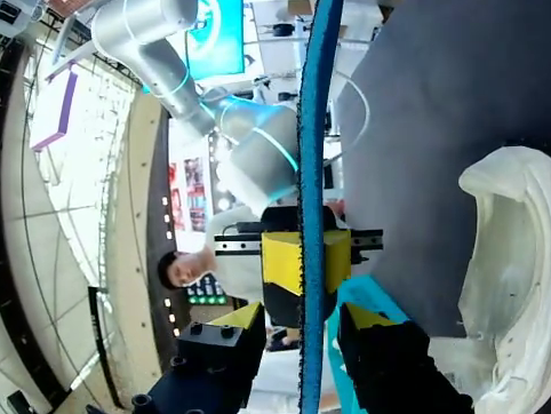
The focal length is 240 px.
[INFO] the spot at (285, 81) compared to the spot at (198, 105), nearer: the spot at (198, 105)
[INFO] closer to camera (the spot at (284, 145) vs the spot at (125, 184)): the spot at (284, 145)
[INFO] the spot at (145, 236)/the spot at (285, 228) closer to camera: the spot at (285, 228)
[INFO] depth to the spot at (149, 270): 5.75 m
[INFO] distance the spot at (198, 105) to the spot at (285, 228): 0.48 m
[INFO] distance from the spot at (284, 145) to the spot at (149, 270): 6.65 m
[INFO] spatial distance the spot at (125, 184) to the spot at (145, 236): 1.44 m
